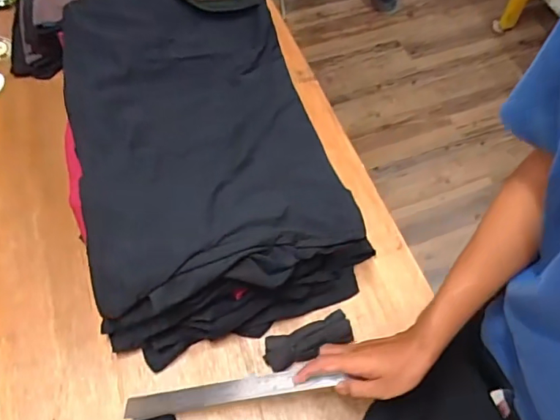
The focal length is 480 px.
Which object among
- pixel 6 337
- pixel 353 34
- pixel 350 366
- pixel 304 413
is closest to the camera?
pixel 350 366

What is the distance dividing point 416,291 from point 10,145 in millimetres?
748

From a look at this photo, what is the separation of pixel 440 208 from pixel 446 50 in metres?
0.857

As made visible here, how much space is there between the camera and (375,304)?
0.720 meters

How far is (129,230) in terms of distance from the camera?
0.646 m

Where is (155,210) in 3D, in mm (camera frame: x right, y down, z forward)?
(-164, 2, 668)

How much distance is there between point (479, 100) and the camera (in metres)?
1.967

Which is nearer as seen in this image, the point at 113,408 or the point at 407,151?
the point at 113,408

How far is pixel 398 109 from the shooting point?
1.942 m

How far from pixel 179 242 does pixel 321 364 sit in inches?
9.19

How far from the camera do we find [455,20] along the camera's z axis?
7.356 feet

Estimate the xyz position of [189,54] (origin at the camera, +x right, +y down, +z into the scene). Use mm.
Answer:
(-142, -251, 810)

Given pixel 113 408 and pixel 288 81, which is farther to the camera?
pixel 288 81

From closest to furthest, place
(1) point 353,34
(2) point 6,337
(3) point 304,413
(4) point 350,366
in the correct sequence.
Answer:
1. (4) point 350,366
2. (3) point 304,413
3. (2) point 6,337
4. (1) point 353,34

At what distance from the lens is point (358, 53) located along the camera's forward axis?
2092 millimetres

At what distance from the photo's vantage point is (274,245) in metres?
0.617

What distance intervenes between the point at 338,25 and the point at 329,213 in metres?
1.740

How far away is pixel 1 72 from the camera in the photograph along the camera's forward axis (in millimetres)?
946

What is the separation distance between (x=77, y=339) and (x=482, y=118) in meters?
1.734

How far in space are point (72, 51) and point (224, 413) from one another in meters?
0.578

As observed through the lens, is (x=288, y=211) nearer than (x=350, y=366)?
No

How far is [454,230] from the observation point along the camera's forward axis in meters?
1.608

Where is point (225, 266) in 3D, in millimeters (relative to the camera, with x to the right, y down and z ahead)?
(-65, 71, 598)
